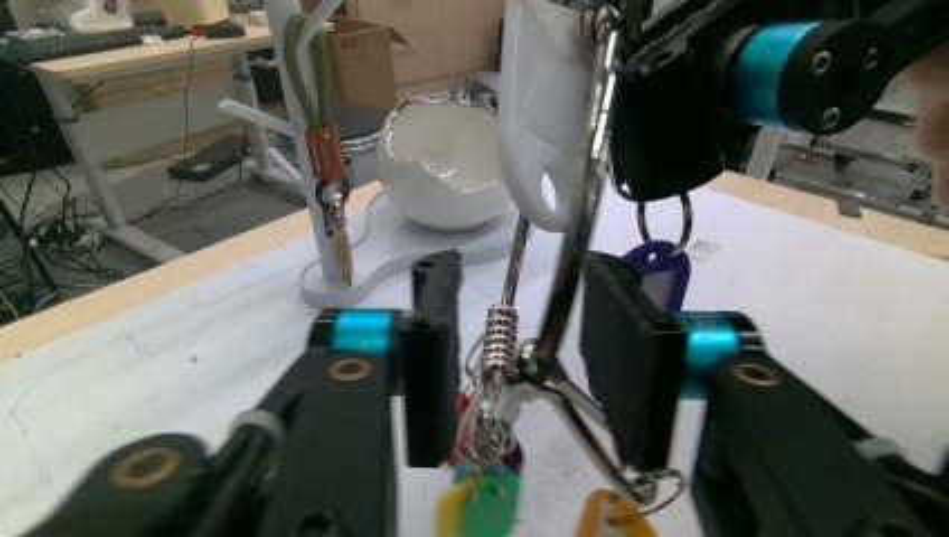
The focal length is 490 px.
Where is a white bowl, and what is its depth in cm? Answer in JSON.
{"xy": [437, 151], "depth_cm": 47.3}
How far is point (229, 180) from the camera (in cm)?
207.5
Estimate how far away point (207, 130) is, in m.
1.789
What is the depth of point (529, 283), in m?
0.408
